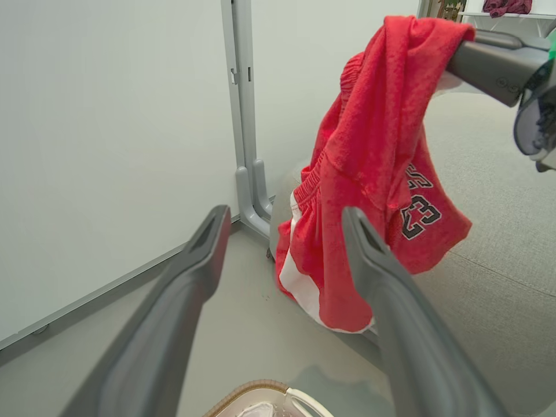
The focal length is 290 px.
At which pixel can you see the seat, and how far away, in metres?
[532,242], 0.385 metres

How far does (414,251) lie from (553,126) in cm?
10.5

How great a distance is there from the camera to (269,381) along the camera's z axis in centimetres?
42.0

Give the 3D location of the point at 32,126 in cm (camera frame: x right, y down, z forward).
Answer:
(-40.6, -13.5, 44.5)

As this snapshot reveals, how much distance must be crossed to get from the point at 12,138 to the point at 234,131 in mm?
457

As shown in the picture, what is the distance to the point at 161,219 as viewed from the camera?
0.695 m

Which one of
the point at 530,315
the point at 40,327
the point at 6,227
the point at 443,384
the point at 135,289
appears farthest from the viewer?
the point at 135,289

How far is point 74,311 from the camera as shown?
67.7 cm

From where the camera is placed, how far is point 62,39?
0.427 metres

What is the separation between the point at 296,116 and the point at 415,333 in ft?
2.956

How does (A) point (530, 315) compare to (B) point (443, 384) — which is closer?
(B) point (443, 384)

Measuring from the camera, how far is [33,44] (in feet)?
1.331

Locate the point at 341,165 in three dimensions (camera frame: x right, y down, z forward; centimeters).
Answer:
(4.0, -2.7, 17.4)

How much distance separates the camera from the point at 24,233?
496 millimetres

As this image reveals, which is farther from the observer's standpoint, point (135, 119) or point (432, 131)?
point (432, 131)

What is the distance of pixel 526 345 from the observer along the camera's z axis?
356 mm

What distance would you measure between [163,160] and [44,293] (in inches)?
14.34

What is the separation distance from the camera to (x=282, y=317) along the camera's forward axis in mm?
682
